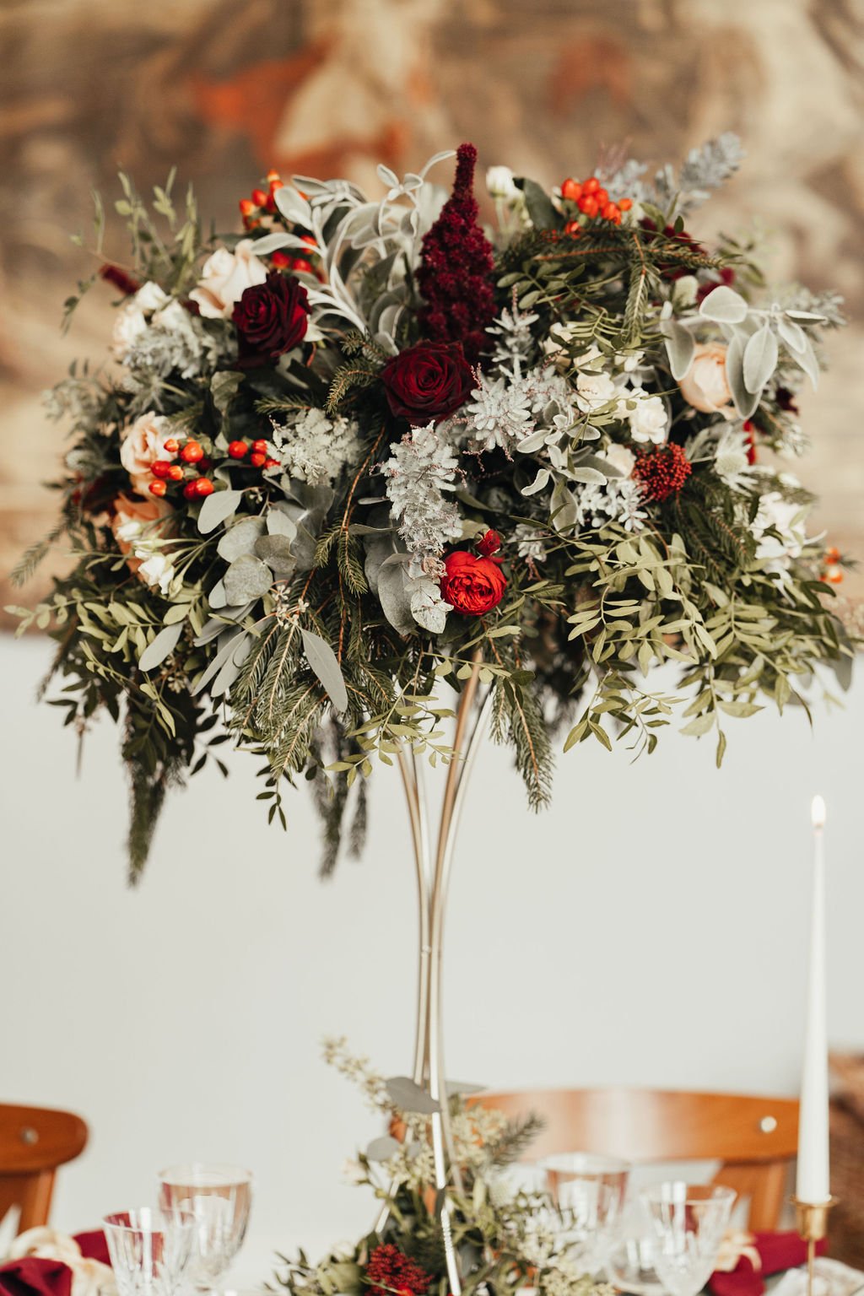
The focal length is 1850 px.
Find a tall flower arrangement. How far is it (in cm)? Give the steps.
Location: (438, 480)
Edge pixels: (24, 564), (813, 382)
Apparent size = sqrt((813 - 24)^2 + (564 - 382)^2) = 810 px
True size: about 63.0 cm
Distance = focal length * true size / apparent size = 1850 * 63.0 / 810 = 143.9 cm
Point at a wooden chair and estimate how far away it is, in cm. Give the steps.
Location: (672, 1133)
Edge pixels: (473, 1099), (794, 1156)
Apparent size = sqrt((794 - 473)^2 + (1156 - 1099)^2) = 326 px
True size: about 38.7 cm
Distance = focal length * true size / apparent size = 1850 * 38.7 / 326 = 219.6 cm
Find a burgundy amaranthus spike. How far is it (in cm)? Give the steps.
Location: (459, 268)
Edge pixels: (461, 144), (467, 357)
Apparent size = sqrt((467 - 461)^2 + (357 - 144)^2) = 213 px
True size: about 16.2 cm
Distance = focal length * true size / apparent size = 1850 * 16.2 / 213 = 140.7 cm
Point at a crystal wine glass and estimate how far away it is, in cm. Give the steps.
Location: (585, 1203)
Edge pixels: (583, 1152), (591, 1273)
Apparent size = sqrt((591 - 583)^2 + (1273 - 1152)^2) = 121 px
True size: about 9.9 cm
Distance = focal length * true size / apparent size = 1850 * 9.9 / 121 = 151.4 cm
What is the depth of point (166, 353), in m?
1.479
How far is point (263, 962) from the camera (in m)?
2.835
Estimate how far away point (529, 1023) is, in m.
2.845
